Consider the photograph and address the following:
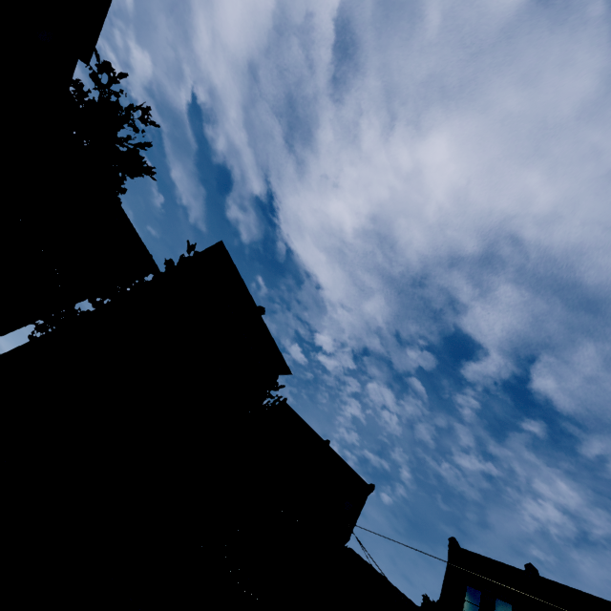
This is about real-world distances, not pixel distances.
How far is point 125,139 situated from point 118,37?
3695 inches

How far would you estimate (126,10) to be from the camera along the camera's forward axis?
74.0m

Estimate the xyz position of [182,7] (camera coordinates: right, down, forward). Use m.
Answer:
(-31.67, -77.03, 78.88)

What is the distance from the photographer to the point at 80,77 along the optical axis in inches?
2862

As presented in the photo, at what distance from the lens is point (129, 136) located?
1325 cm

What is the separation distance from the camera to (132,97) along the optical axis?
78938 mm

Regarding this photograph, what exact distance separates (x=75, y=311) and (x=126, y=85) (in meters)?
94.3

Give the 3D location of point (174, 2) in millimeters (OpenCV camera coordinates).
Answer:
(-33435, -77205, 77812)

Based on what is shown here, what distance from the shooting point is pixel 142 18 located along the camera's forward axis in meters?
76.0

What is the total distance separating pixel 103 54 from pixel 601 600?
117m

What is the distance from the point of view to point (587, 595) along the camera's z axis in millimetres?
18609

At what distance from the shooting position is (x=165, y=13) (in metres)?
77.8

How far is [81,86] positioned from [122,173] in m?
3.18

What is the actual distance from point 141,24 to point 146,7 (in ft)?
13.1

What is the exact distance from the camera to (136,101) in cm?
7969

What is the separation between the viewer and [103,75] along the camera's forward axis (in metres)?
74.9

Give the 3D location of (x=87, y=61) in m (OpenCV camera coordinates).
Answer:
(-14.83, -16.58, 20.77)
